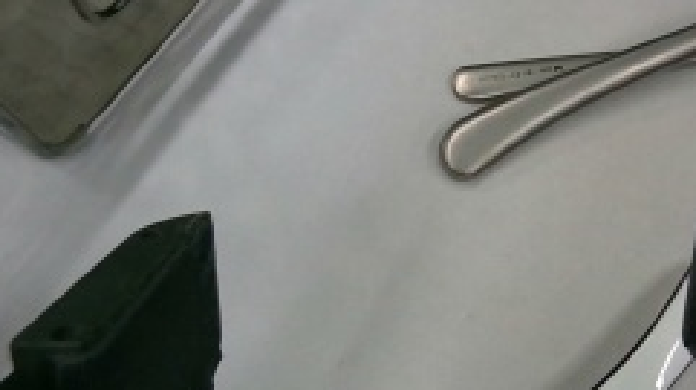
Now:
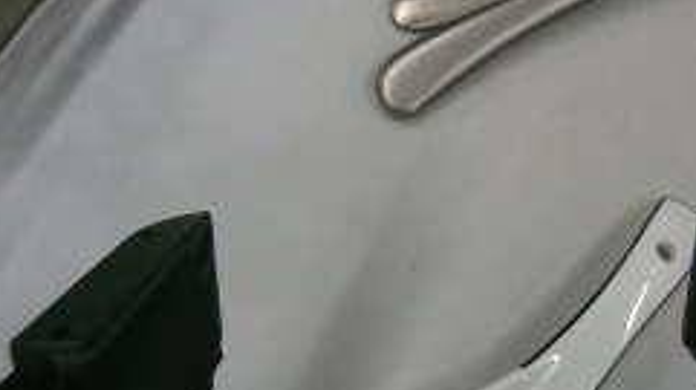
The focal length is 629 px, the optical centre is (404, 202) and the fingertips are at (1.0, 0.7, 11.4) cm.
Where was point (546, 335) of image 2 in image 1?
[590, 381]
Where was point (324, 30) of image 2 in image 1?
[394, 97]
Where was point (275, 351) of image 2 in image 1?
[342, 384]
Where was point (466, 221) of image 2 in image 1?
[517, 274]
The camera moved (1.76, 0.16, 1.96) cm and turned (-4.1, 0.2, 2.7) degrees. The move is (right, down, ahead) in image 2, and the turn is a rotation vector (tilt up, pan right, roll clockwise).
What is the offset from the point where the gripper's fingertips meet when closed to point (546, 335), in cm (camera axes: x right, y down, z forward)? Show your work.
Same point in image 1: (590, 381)
Lens distortion: small
Corrected for the turn = (590, 381) rotated by (4.1, -0.2, -2.7) degrees = (592, 324)
Shift in x = 592 - 546 = 46 px
Pixels from centre = 592 - 404 = 188 px
Depth = (focal length * move right - pixels from centre * move ahead) / shift = (629 * 1.76 - 188 * 1.96) / 46 = (1107.04 - 368.48) / 46 = 738.56 / 46 = 16.1 cm
Right of the camera = (x - centre x) * depth / focal length = (546 - 404) * 16.1 / 629 = 3.6 cm
Down from the camera = (y - centre y) * depth / focal length = (335 - 202) * 16.1 / 629 = 3.4 cm
From the fingertips = (right, down, depth) - fingertips = (3.6, 3.4, 16.1) - (1.0, 0.7, 11.4) = (2.6, 2.7, 4.7) cm
Between the fingers? no
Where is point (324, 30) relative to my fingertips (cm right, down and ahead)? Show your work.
Same point in image 1: (394, 97)
Lens distortion: small
Corrected for the turn = (394, 97) rotated by (4.1, -0.2, -2.7) degrees = (386, 51)
Shift in x = 386 - 324 = 62 px
Pixels from centre = 386 - 404 = -18 px
Depth = (focal length * move right - pixels from centre * move ahead) / shift = (629 * 1.76 - (-18) * 1.96) / 62 = (1107.04 - (-35.28)) / 62 = 1142.32 / 62 = 18.4 cm
Right of the camera = (x - centre x) * depth / focal length = (324 - 404) * 18.4 / 629 = -2.3 cm
Down from the camera = (y - centre y) * depth / focal length = (30 - 202) * 18.4 / 629 = -5.0 cm
From the fingertips = (right, down, depth) - fingertips = (-2.3, -5.0, 18.4) - (1.0, 0.7, 11.4) = (-3.3, -5.7, 7.0) cm
Between the fingers? no
